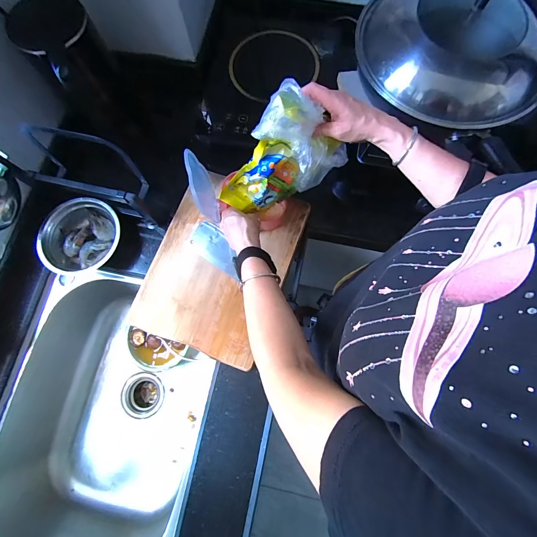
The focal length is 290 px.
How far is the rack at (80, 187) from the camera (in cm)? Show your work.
Endpoints: (21, 128), (163, 234)
Actual size: about 35.0 cm
Apparent size = sqrt((163 - 21)^2 + (234 - 128)^2) = 177 px
Depth = focal length * actual size / apparent size = 290 * 35.0 / 177 = 57.3 cm
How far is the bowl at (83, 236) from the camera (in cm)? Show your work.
Endpoints: (36, 237), (120, 237)
Actual size: about 17.4 cm
Apparent size = 120 - 36 = 84 px
Depth = focal length * actual size / apparent size = 290 * 17.4 / 84 = 60.1 cm
